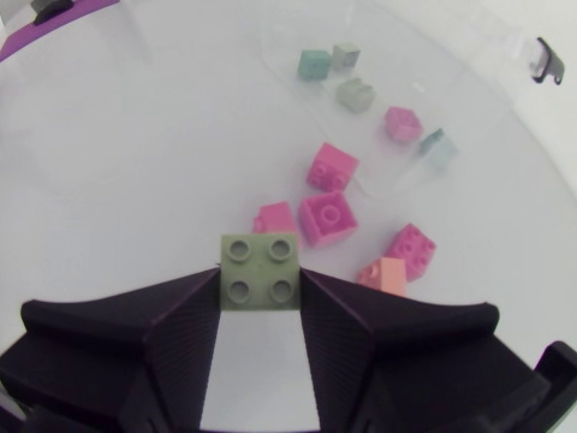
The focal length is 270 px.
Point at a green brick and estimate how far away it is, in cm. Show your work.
Location: (260, 256)
Edge pixels: (260, 235), (260, 309)
Size in the image = 309 - 235 = 74 px
Actual size ≈ 2.8 cm
Distance = focal length × actual size / size in the image = 270 × 2.8 / 74 = 10.2 cm
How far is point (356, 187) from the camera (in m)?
0.23
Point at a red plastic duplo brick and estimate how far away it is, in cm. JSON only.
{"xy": [412, 248], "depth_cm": 17.7}
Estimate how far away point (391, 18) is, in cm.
48.6
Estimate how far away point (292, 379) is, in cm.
14.7
